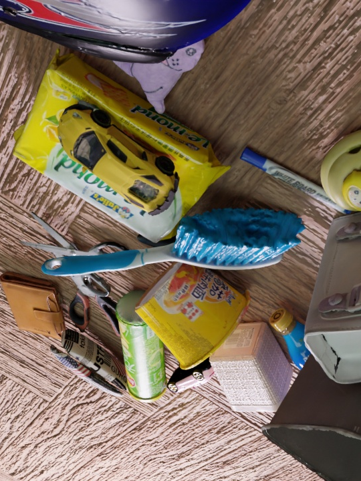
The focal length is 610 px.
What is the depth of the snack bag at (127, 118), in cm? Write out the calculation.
Opposite edges: (35, 98), (198, 201)
Actual size across the line of sight ≈ 23.3 cm
Apparent size = √((198 − 35)² + (201 − 98)²) = 193 px
Distance = focal length × actual size ÷ apparent size = 610 × 23.3 ÷ 193 = 73.6 cm
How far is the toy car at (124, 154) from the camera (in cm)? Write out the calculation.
Opposite edges: (59, 115), (174, 199)
Actual size across the line of sight ≈ 15.9 cm
Apparent size = √((174 − 59)² + (199 − 115)²) = 142 px
Distance = focal length × actual size ÷ apparent size = 610 × 15.9 ÷ 142 = 68.3 cm
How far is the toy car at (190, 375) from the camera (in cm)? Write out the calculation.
Opposite edges: (167, 386), (213, 368)
Actual size across the line of sight ≈ 8.2 cm
Apparent size = √((213 − 167)² + (386 − 368)²) = 49 px
Distance = focal length × actual size ÷ apparent size = 610 × 8.2 ÷ 49 = 102.1 cm
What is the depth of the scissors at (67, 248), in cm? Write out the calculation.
Opposite edges: (30, 213), (127, 248)
Actual size across the line of sight ≈ 15.6 cm
Apparent size = √((127 − 30)² + (248 − 213)²) = 103 px
Distance = focal length × actual size ÷ apparent size = 610 × 15.6 ÷ 103 = 92.4 cm
